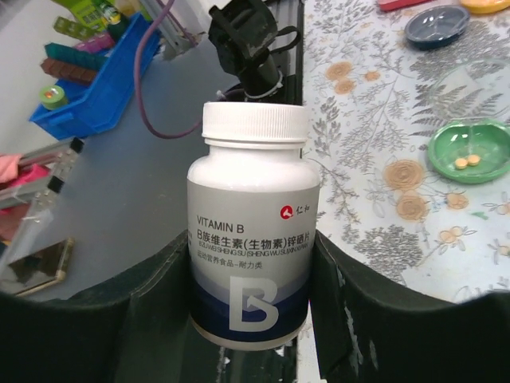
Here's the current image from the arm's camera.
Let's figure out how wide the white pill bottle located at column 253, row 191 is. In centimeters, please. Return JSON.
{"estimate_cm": 4.6}
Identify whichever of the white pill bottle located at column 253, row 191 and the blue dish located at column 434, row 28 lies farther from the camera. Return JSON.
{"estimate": "blue dish"}
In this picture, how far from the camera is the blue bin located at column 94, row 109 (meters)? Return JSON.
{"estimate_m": 0.650}
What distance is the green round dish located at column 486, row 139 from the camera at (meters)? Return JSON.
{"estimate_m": 0.307}
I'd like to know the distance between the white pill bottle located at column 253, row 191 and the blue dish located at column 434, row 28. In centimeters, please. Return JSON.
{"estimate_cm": 44.8}
